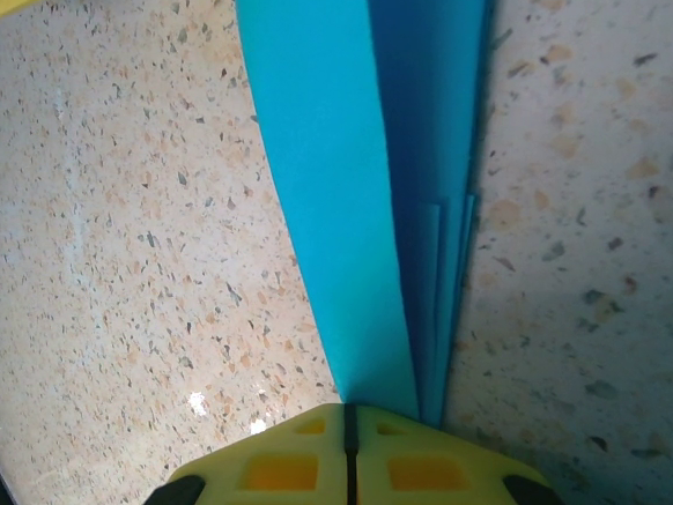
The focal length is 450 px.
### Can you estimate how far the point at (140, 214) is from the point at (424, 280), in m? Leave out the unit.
0.100

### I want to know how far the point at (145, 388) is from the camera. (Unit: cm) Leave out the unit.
15.6

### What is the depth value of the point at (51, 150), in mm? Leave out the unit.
177

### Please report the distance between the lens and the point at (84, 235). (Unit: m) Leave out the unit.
0.169

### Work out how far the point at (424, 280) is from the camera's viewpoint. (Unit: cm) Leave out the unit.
7.5

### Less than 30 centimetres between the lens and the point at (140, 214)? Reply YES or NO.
YES.

